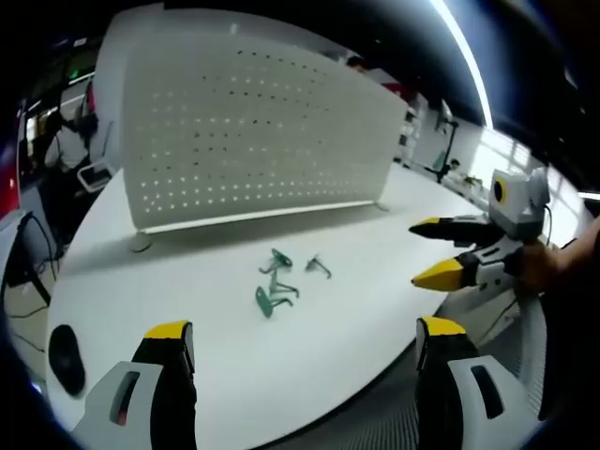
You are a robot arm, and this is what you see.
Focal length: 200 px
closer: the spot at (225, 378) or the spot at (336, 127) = the spot at (225, 378)
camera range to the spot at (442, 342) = 6.2 centimetres
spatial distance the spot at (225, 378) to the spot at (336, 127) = 49.1 centimetres
